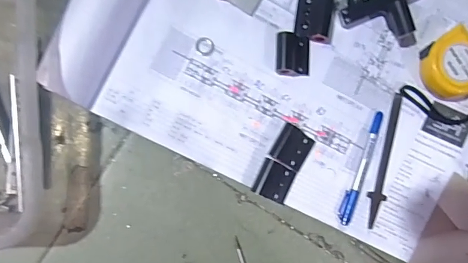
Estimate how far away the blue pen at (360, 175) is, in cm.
44.4
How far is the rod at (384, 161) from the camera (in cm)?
45.9
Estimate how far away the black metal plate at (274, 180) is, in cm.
43.1
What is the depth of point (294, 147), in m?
0.425
